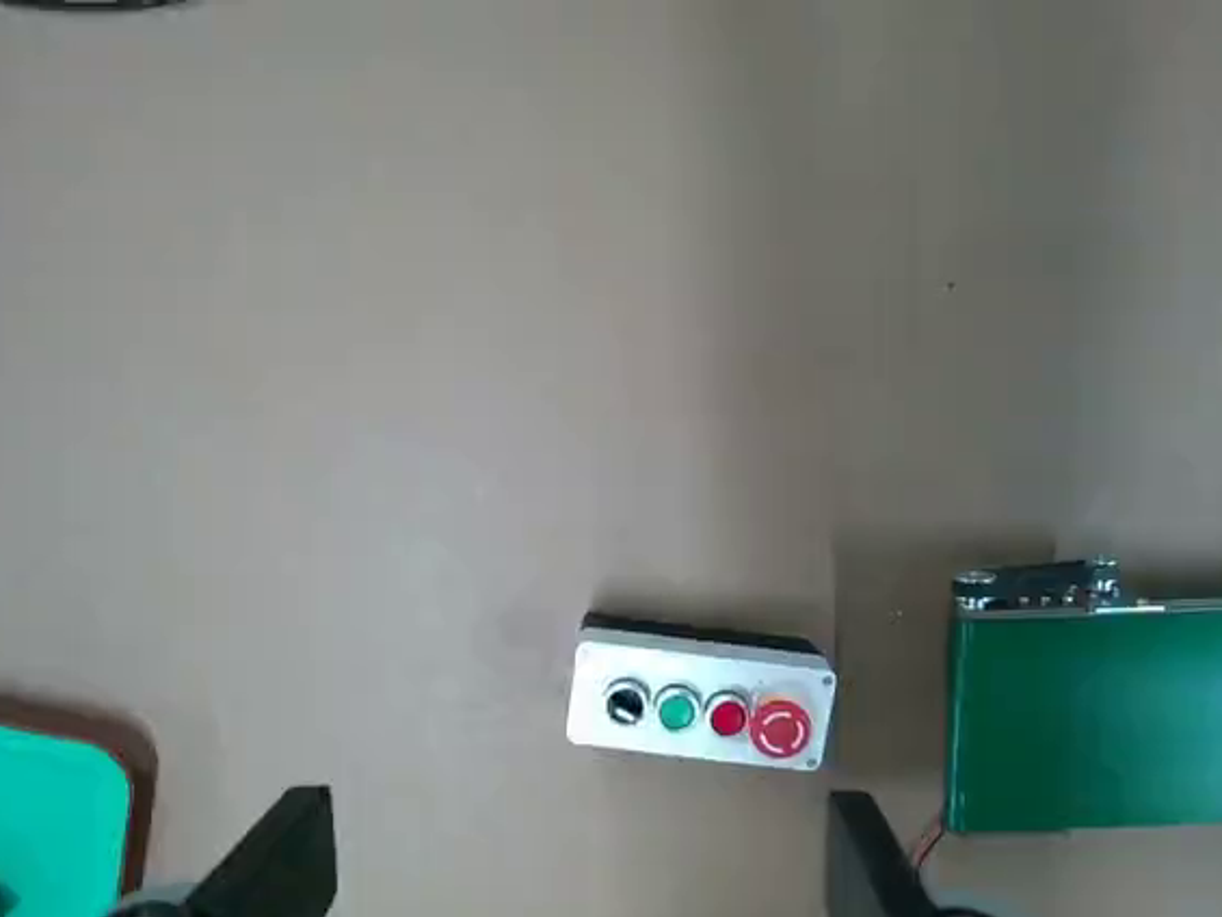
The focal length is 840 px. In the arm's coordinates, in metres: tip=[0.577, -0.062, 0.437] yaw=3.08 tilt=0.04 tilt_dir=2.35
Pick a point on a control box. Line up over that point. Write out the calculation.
Control box: pixel (667, 690)
Spot straight below the gripper: (610, 507)
Offset right in the image ~ 0.036 m
Offset up in the image ~ -0.110 m
Image right, in the arm's axes = (cos(yaw), sin(yaw)) = (cos(3.08), sin(3.08)) = (-0.998, 0.062)
Image up, in the arm's axes = (-sin(yaw), cos(yaw)) = (-0.062, -0.998)
Move = offset right * image right + offset up * image up = 0.036 * (-0.998, 0.062) + (-0.110) * (-0.062, -0.998) = (-0.029, 0.112) m
Target = tip + move = (0.577, -0.062) + (-0.029, 0.112) = (0.548, 0.050) m
Distance to move = sqrt((-0.029)**2 + 0.112**2) = 0.116 m
Lined up before the move (within 0.02 m)? 0.116 >= 0.02, so no
